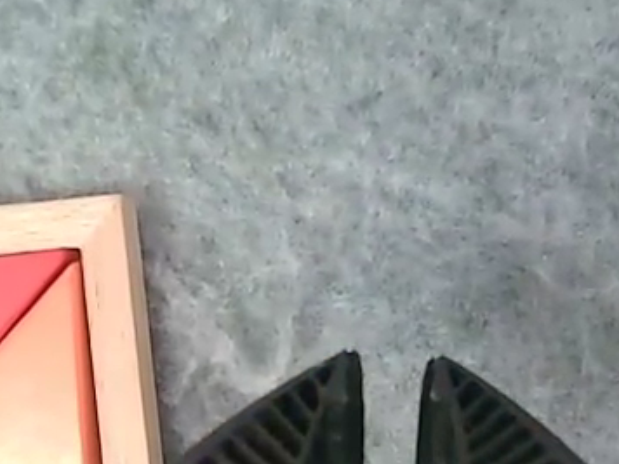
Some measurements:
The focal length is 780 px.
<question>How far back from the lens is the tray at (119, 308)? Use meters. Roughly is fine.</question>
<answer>The tray at (119, 308) sits about 0.17 meters away.</answer>
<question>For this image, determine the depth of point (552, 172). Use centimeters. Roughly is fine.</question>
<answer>Roughly 17 centimeters from the viewpoint.</answer>
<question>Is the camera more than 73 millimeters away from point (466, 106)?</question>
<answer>Yep</answer>
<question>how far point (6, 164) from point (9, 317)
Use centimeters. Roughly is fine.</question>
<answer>It's about 3 centimeters.</answer>
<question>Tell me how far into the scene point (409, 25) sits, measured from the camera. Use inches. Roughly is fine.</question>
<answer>Roughly 7 inches.</answer>
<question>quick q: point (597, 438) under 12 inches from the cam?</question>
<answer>Yep</answer>
